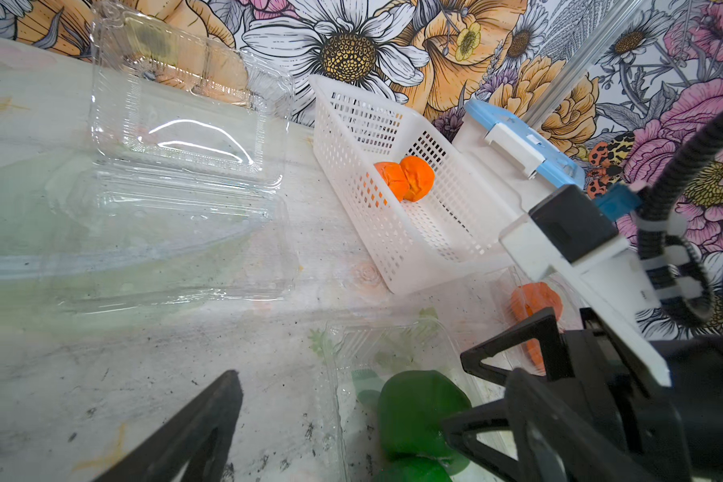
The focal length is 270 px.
the white basket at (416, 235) horizontal side vs hand: Right
lateral correction for the orange at (419, 173): Right
end effector tip to the container at (373, 350) distance: 0.178m
